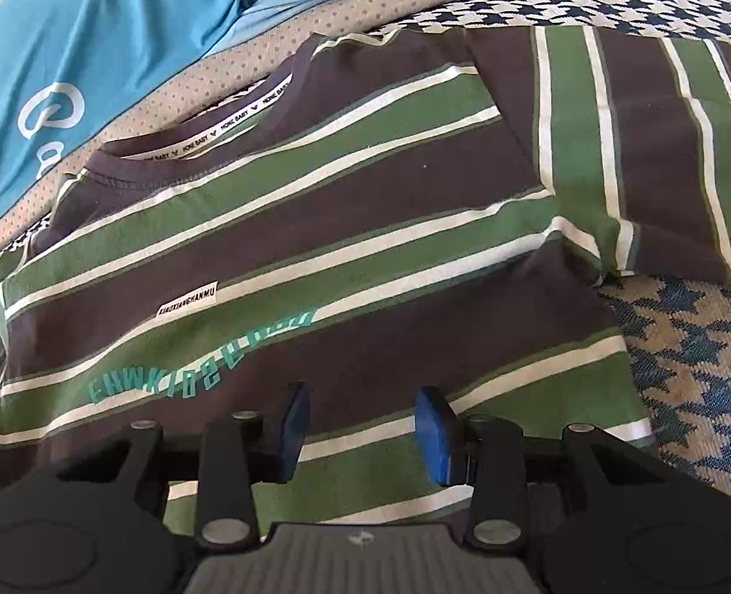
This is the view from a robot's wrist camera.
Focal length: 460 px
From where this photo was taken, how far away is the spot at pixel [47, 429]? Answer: 214 mm
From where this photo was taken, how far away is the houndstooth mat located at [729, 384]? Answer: 128 mm
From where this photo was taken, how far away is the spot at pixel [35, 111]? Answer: 293 mm
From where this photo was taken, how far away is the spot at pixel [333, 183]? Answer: 212 mm
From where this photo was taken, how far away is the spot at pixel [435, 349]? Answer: 165 mm
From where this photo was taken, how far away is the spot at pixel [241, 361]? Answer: 189 mm
